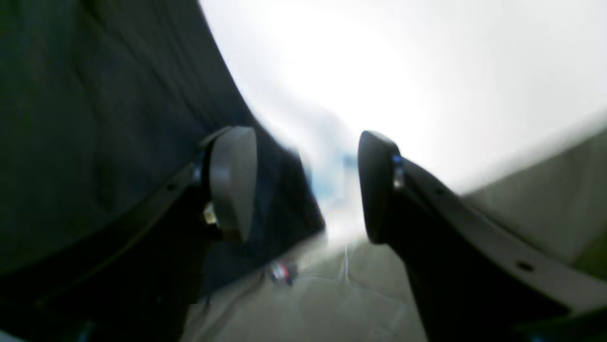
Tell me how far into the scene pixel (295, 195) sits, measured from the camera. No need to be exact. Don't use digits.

twenty centimetres

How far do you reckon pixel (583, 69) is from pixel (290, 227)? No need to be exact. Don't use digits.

twenty-four centimetres

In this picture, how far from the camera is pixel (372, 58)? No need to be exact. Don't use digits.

seventeen centimetres

